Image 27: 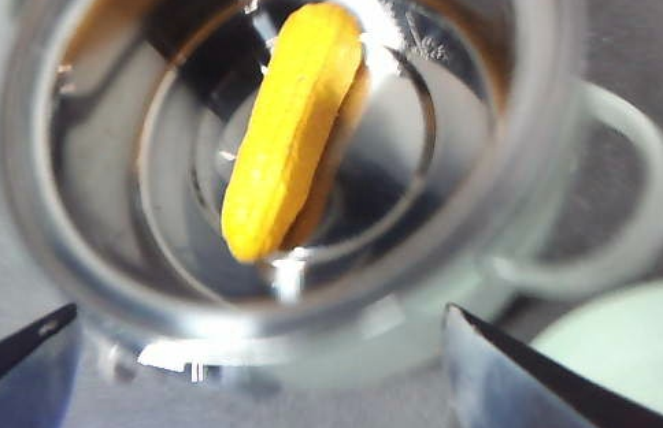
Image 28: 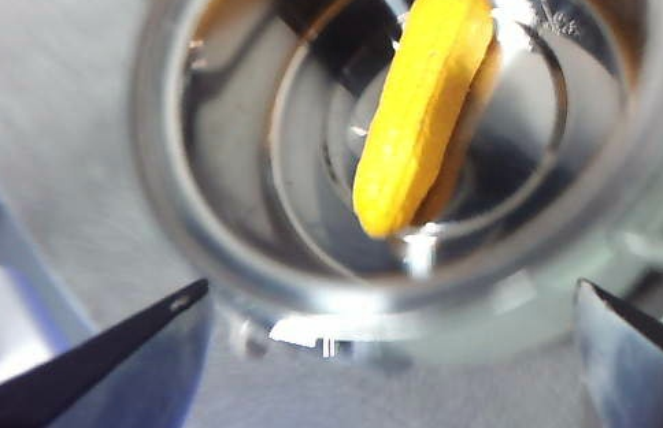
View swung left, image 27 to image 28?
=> yes
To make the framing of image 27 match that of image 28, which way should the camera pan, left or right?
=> left
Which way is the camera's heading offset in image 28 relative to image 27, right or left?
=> left
